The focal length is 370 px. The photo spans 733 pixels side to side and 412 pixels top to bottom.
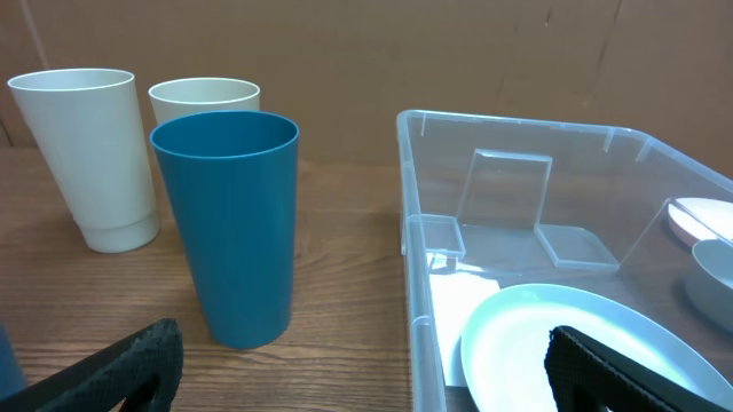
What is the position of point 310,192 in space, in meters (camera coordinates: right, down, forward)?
(-0.079, -0.020, 0.520)

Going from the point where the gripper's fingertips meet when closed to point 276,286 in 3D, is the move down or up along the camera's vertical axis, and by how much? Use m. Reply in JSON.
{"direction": "down", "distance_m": 0.024}

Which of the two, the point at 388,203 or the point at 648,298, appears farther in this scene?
the point at 388,203

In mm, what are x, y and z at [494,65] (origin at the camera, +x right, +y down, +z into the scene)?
(189, -212, 553)

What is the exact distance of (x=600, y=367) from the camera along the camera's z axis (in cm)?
7.4

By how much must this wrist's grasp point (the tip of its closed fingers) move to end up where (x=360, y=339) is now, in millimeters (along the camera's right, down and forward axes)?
(-5, 75, 212)

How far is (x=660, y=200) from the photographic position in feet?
1.187

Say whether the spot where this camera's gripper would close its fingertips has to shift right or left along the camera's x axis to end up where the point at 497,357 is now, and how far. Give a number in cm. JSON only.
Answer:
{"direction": "right", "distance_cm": 10.3}

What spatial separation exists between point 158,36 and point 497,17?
0.477 meters

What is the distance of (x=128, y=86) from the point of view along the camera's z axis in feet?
1.061

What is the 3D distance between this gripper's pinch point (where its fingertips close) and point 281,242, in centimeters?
16.8

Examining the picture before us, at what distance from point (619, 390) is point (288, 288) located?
24.7cm

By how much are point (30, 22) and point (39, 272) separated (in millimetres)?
381

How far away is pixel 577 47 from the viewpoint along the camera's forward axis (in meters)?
0.545

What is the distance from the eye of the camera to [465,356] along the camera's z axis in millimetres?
272

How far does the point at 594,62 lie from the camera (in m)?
0.556

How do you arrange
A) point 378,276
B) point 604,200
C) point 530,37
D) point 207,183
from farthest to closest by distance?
point 530,37 > point 604,200 > point 378,276 > point 207,183

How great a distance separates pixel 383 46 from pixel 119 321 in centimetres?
45.9

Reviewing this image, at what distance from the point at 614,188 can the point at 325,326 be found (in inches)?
14.62

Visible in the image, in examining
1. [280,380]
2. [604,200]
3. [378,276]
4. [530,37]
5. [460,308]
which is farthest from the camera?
[530,37]

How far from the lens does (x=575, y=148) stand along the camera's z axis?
0.429m

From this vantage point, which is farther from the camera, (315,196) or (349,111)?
(349,111)

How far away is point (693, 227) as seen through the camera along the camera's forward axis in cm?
31.7

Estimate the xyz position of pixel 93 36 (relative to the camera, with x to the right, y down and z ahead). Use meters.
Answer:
(-0.383, -0.239, 0.514)

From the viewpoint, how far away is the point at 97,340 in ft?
0.945

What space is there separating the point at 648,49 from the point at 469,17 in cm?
28.0
